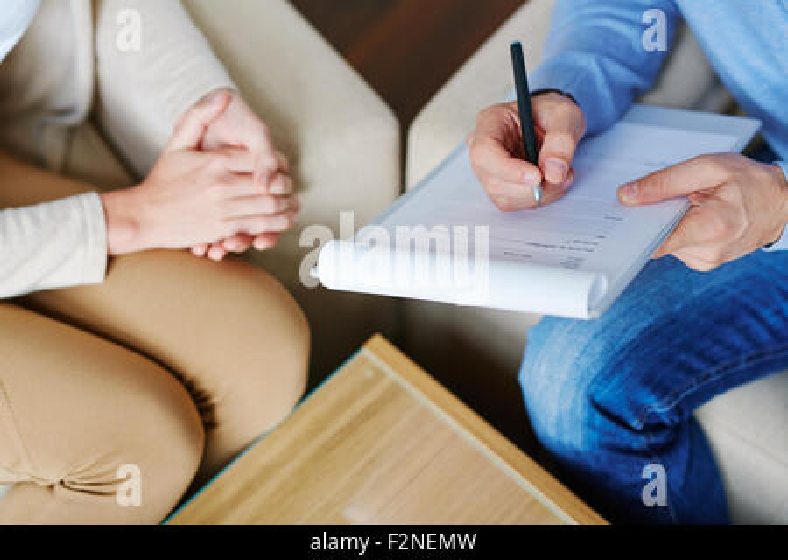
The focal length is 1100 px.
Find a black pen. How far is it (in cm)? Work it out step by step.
Position in the image: (526, 112)
Opposite edges: (515, 42), (538, 203)
Span in pixels = sqrt((538 - 515)**2 + (203 - 42)**2) = 163 px
Real span ~ 12.5 cm
Distance = focal length * real span / span in pixels = 1100 * 12.5 / 163 = 84.4 cm
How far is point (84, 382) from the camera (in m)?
0.912
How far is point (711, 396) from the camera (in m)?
0.967
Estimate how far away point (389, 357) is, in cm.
103.8
